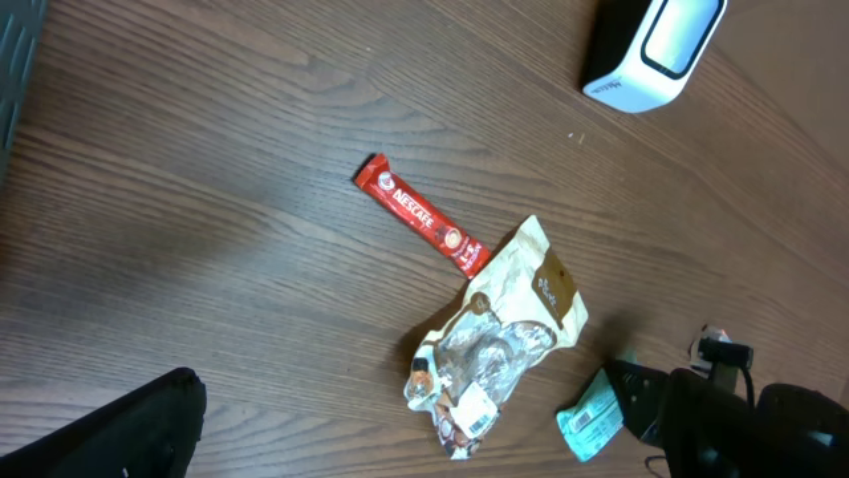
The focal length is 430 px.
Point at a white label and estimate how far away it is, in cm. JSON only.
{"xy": [475, 410], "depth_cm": 41.7}
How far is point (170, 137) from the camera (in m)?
0.303
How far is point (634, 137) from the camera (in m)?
0.506
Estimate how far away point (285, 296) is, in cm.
35.3
